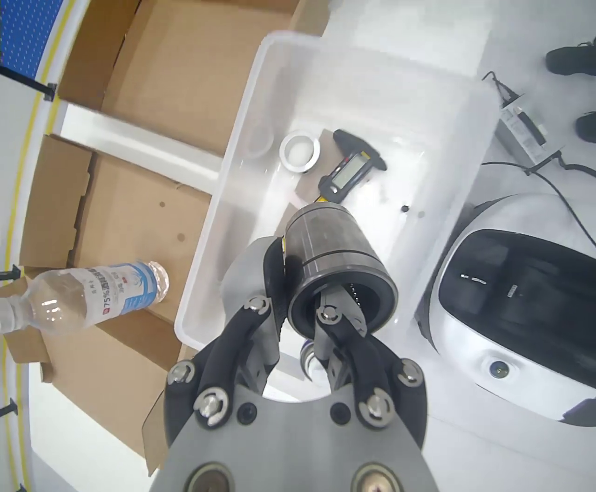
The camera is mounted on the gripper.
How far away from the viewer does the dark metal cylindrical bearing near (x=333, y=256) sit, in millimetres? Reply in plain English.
Around 111 mm.

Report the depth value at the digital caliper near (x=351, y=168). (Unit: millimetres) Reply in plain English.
Estimated at 249 mm.

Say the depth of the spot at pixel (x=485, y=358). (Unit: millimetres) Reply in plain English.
Close to 576 mm.

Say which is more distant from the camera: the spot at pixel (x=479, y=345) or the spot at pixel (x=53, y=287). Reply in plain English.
The farther one is the spot at pixel (x=479, y=345).

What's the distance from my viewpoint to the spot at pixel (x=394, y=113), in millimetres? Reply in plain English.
Roughly 236 mm from the viewpoint.

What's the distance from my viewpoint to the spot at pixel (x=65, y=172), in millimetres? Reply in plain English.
Roughly 318 mm.

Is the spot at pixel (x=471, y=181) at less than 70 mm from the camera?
No

